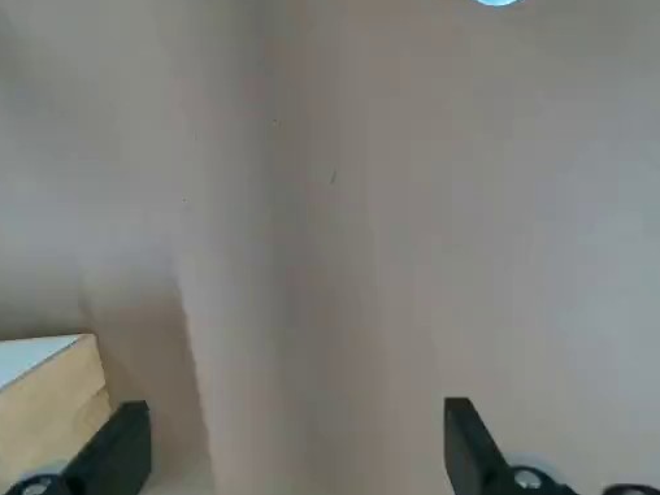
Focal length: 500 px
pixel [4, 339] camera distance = 710 millimeters
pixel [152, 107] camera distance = 617 millimeters
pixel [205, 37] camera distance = 592 millimeters
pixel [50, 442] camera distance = 589 millimeters
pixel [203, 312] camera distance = 666 millimeters
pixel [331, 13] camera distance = 571 millimeters
